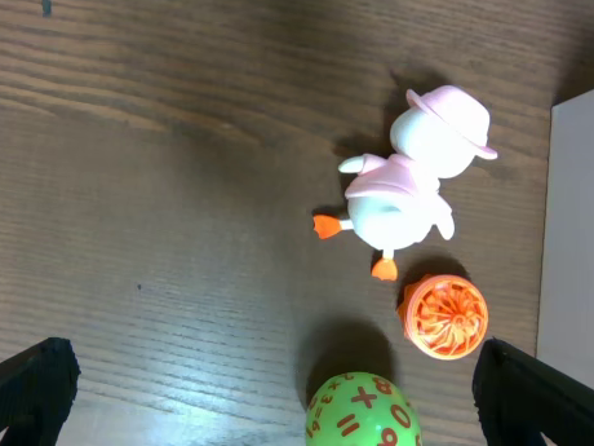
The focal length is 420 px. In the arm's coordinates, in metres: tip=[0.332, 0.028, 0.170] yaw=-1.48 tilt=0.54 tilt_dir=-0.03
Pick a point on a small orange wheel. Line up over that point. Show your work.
Small orange wheel: at (443, 310)
Going straight down, the gripper lands at: (245, 287)
Error right in the image ≈ 0.121 m
Error up in the image ≈ -0.011 m
Image right, in the arm's axes = (cos(yaw), sin(yaw)) = (cos(-1.48), sin(-1.48)) = (0.091, -0.996)
Image up, in the arm's axes = (-sin(yaw), cos(yaw)) = (0.996, 0.091)
Move = error right × image right + error up × image up = 0.121 × (0.091, -0.996) + (-0.011) × (0.996, 0.091) = (0.000, -0.122) m
Goal = tip + move = (0.332, 0.028) + (0.000, -0.122) = (0.332, -0.094) m
Distance to move = √(0.000² + (-0.122)²) = 0.122 m
Already lined up (within 0.02 m)? 0.122 ≥ 0.02, so no
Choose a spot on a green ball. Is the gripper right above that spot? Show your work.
Green ball: at (360, 411)
Going straight down, the gripper lands at: (245, 287)
Error right in the image ≈ 0.060 m
Error up in the image ≈ -0.060 m
Image right, in the arm's axes = (cos(yaw), sin(yaw)) = (cos(-1.48), sin(-1.48)) = (0.091, -0.996)
Image up, in the arm's axes = (-sin(yaw), cos(yaw)) = (0.996, 0.091)
Move = error right × image right + error up × image up = 0.060 × (0.091, -0.996) + (-0.060) × (0.996, 0.091) = (-0.054, -0.065) m
Goal = tip + move = (0.332, 0.028) + (-0.054, -0.065) = (0.278, -0.037) m
Distance to move = √((-0.054)² + (-0.065)²) = 0.085 m
Lined up (within 0.02 m)? 0.085 ≥ 0.02, so no
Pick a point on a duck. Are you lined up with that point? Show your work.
Duck: at (398, 206)
Going straight down, the gripper lands at: (245, 287)
Error right in the image ≈ 0.083 m
Error up in the image ≈ 0.050 m
Image right, in the arm's axes = (cos(yaw), sin(yaw)) = (cos(-1.48), sin(-1.48)) = (0.091, -0.996)
Image up, in the arm's axes = (-sin(yaw), cos(yaw)) = (0.996, 0.091)
Move = error right × image right + error up × image up = 0.083 × (0.091, -0.996) + 0.050 × (0.996, 0.091) = (0.057, -0.078) m
Goal = tip + move = (0.332, 0.028) + (0.057, -0.078) = (0.389, -0.050) m
Distance to move = √(0.057² + (-0.078)²) = 0.097 m
Lined up (within 0.02 m)? 0.097 ≥ 0.02, so no
